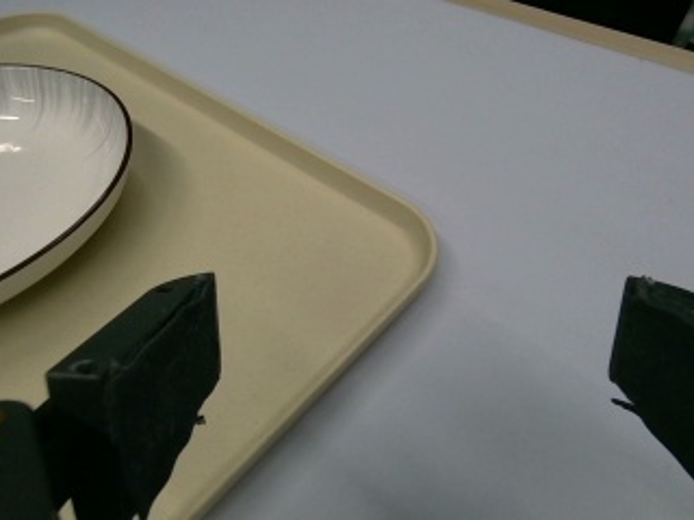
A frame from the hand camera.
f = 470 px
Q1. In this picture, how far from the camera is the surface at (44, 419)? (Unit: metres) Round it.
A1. 0.06 m.

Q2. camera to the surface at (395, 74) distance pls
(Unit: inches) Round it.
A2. Estimated at 12 in.

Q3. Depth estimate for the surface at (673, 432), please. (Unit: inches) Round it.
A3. It's 3 in away.

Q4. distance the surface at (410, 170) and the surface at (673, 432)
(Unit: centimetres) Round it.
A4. 19 cm or so.

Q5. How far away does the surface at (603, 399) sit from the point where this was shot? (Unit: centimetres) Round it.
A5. Around 16 cm.

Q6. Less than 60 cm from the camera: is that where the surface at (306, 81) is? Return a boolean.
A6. True

